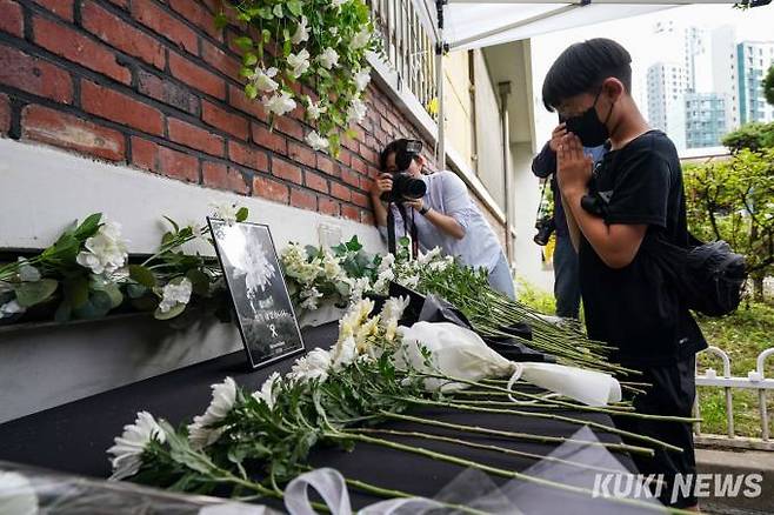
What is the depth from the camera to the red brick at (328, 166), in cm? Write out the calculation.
Edge pixels: (317, 161), (340, 171)
True size across the line of sight ≈ 11.6 cm
Apparent size = √((340 − 317)² + (171 − 161)²) = 25 px
Focal length ≈ 500 px
Distance from the camera = focal length × true size / apparent size = 500 × 11.6 / 25 = 232.0 cm
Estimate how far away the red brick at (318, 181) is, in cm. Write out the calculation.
Edge pixels: (305, 178), (328, 186)
True size across the line of sight ≈ 10.4 cm
Apparent size = √((328 − 305)² + (186 − 178)²) = 24 px
Distance from the camera = focal length × true size / apparent size = 500 × 10.4 / 24 = 216.7 cm
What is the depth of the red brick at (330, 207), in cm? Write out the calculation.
Edge pixels: (317, 207), (340, 207)
True size across the line of sight ≈ 10.7 cm
Apparent size = 340 − 317 = 23 px
Distance from the camera = focal length × true size / apparent size = 500 × 10.7 / 23 = 232.6 cm
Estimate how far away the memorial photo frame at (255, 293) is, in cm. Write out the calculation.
Edge pixels: (238, 222), (279, 360)
True size across the line of sight ≈ 35.5 cm
Apparent size = √((279 − 238)² + (360 − 222)²) = 144 px
Distance from the camera = focal length × true size / apparent size = 500 × 35.5 / 144 = 123.3 cm
